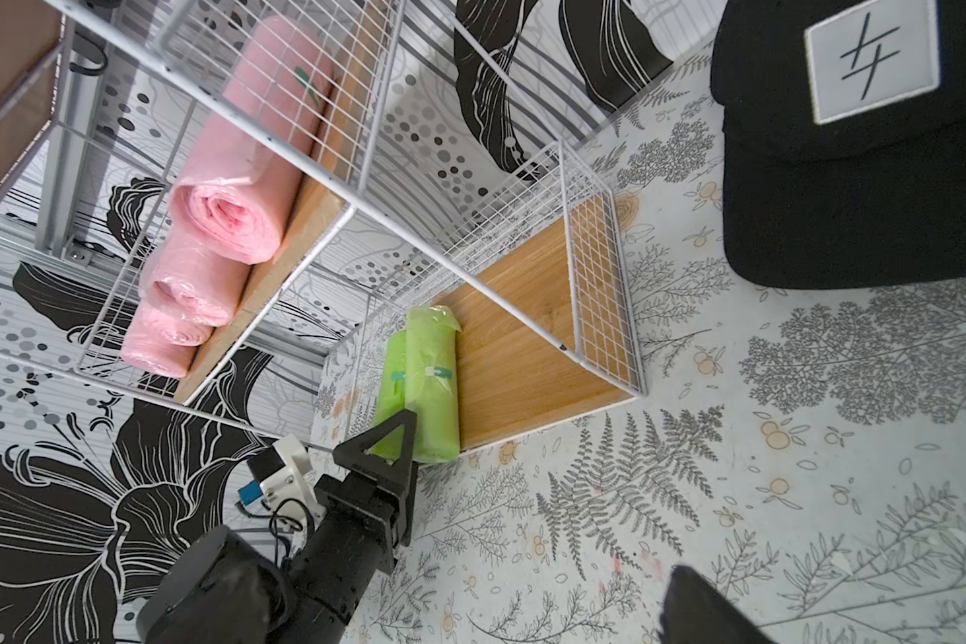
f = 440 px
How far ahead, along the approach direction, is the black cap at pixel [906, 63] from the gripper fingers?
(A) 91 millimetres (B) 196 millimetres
(B)
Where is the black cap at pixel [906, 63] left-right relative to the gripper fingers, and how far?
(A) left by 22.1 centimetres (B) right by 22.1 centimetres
(B)
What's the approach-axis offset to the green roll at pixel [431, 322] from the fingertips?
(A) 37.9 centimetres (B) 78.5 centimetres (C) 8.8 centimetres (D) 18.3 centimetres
(A)
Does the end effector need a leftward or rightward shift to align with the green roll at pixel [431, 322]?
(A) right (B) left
(B)
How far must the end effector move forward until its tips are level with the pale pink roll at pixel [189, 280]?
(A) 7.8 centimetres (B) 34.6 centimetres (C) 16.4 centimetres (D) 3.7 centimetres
(C)
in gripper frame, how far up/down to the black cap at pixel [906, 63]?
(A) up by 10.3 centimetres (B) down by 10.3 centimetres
(A)
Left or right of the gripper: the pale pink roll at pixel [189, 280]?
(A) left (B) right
(A)
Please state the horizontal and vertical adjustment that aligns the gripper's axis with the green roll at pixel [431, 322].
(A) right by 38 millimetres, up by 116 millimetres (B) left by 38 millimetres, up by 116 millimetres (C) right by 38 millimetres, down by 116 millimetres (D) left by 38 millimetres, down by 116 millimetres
(D)
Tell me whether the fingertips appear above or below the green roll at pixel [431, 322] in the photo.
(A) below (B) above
(A)
